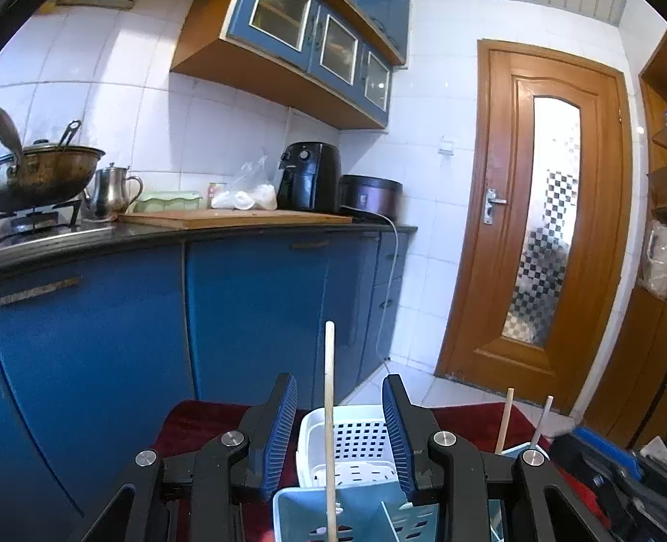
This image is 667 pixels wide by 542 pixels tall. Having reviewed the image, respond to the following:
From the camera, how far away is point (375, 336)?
1390mm

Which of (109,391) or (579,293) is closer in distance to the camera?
(109,391)

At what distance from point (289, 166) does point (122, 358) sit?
87.2 centimetres

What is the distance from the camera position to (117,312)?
0.387m

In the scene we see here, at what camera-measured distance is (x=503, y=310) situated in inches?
51.74

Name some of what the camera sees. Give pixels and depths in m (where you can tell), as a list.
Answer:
- white perforated basket (368, 438): 0.288 m
- wooden door (541, 215): 1.165 m
- light blue utensil caddy (300, 498): 0.129 m
- wooden chopstick (330, 408)

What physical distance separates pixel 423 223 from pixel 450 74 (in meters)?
0.874

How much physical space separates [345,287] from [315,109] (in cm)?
88.8

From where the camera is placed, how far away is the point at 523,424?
0.365 meters

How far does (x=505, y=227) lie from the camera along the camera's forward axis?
126.5cm

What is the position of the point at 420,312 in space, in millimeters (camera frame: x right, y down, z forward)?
(468, 222, 1554)

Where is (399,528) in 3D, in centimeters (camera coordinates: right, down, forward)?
(4.7, 18.4, 15.2)

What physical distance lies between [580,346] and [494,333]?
496mm

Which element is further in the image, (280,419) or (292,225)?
(292,225)

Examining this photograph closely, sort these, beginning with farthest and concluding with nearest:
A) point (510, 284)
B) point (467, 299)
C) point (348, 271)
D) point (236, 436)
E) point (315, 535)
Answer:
point (467, 299)
point (510, 284)
point (348, 271)
point (315, 535)
point (236, 436)

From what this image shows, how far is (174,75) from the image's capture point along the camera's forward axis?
76.9 cm

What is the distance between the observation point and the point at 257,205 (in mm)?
923

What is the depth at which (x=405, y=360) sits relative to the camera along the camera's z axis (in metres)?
1.627
